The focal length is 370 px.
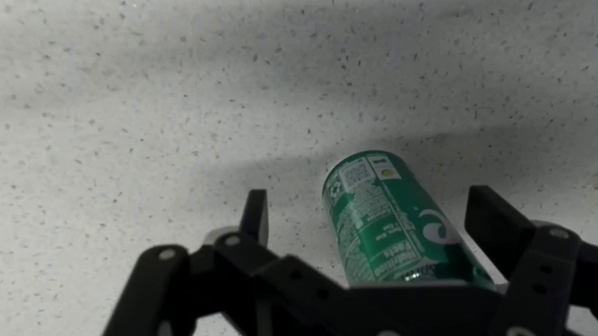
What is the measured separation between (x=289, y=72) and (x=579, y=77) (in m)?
0.171

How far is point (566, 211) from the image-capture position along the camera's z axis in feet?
0.898

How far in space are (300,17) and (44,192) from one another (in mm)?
169

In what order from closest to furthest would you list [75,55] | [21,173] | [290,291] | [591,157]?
[290,291]
[75,55]
[21,173]
[591,157]

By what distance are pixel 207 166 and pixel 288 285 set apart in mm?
139

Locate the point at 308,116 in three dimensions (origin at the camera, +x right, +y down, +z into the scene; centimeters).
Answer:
(0.5, -2.9, 20.5)

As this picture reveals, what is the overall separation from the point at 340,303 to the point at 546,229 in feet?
0.255

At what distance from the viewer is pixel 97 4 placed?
0.162 metres

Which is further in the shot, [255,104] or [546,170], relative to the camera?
[546,170]

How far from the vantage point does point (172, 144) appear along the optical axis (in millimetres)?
202

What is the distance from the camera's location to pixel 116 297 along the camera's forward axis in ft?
0.840

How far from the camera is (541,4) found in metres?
0.190

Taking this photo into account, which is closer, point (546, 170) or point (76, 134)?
point (76, 134)

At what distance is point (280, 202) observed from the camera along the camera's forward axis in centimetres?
23.3

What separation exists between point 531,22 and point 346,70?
10.1 cm

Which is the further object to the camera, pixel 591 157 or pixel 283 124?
pixel 591 157

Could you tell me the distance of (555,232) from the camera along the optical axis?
0.372ft

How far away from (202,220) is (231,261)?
13.5 centimetres

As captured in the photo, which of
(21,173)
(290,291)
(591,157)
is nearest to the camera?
(290,291)

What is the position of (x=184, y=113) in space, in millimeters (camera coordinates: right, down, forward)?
(-60, -29, 194)

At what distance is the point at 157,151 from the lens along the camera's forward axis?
0.667ft

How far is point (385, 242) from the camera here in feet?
0.525

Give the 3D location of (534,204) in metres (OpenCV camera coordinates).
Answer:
(0.167, 0.026, 0.265)
